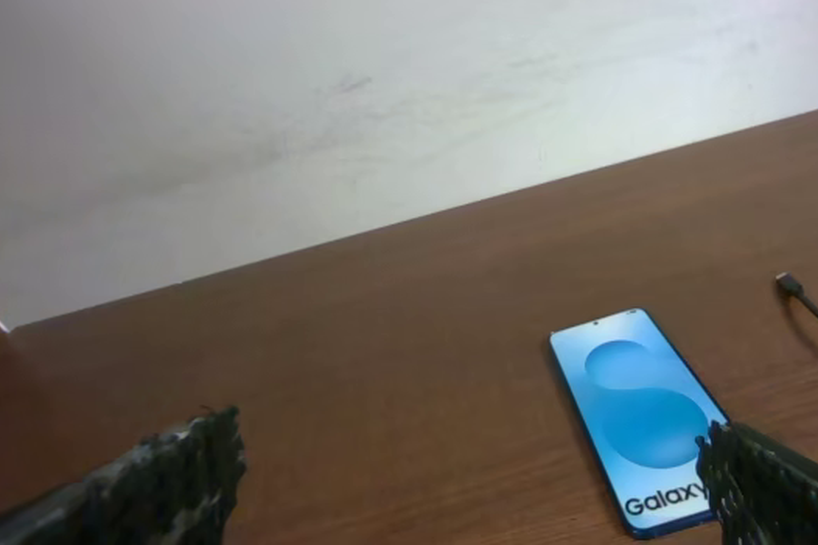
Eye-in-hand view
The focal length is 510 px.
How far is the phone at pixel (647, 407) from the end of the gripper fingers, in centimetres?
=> 23.2 centimetres
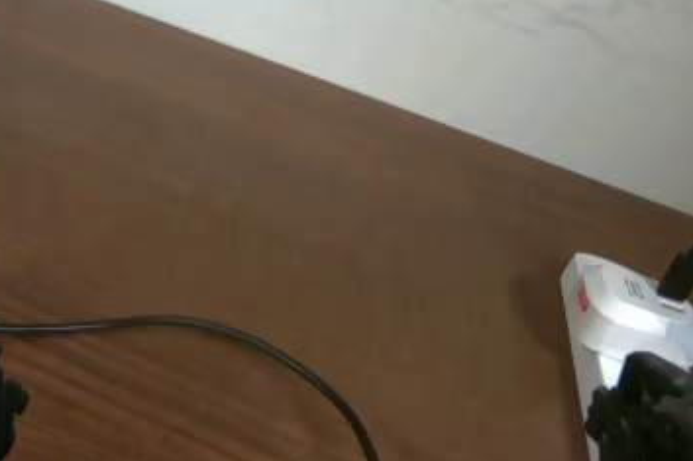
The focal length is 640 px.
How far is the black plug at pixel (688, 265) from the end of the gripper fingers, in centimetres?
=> 33.2 centimetres
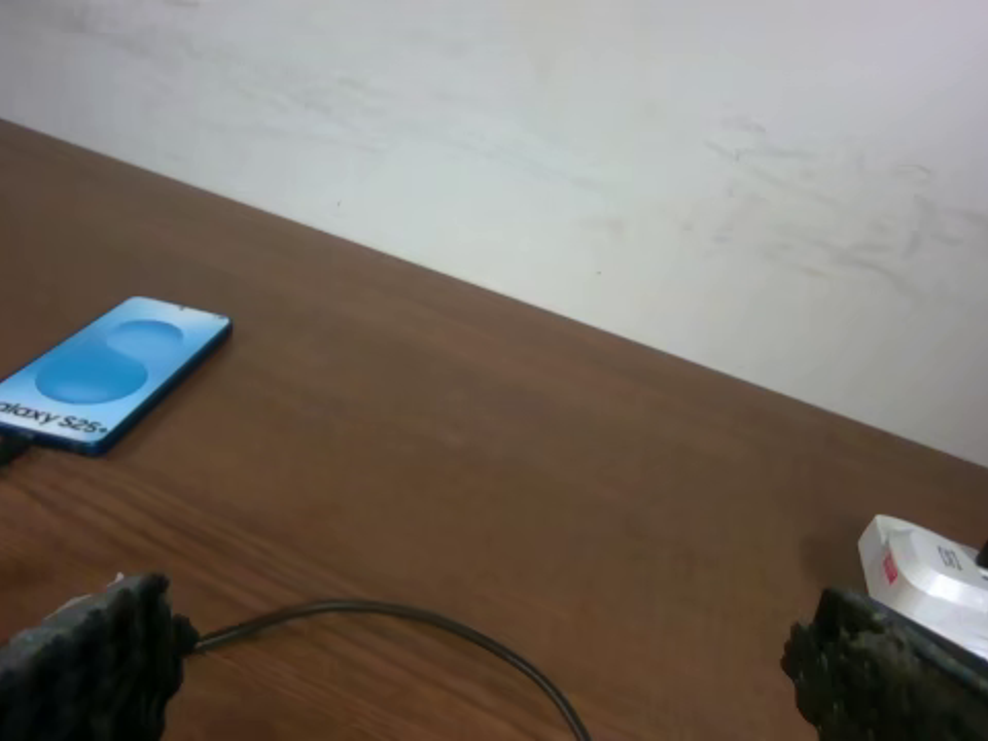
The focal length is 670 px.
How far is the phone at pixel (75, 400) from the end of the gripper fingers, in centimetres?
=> 35.1 centimetres
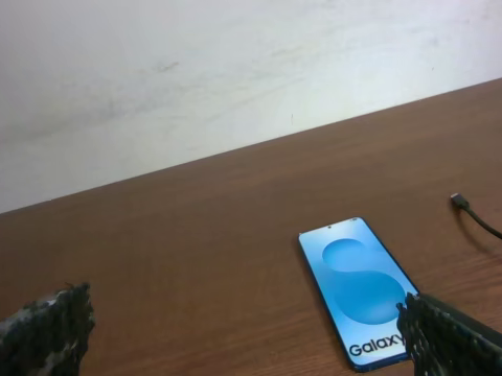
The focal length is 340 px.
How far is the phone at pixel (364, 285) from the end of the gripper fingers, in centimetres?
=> 23.1 centimetres
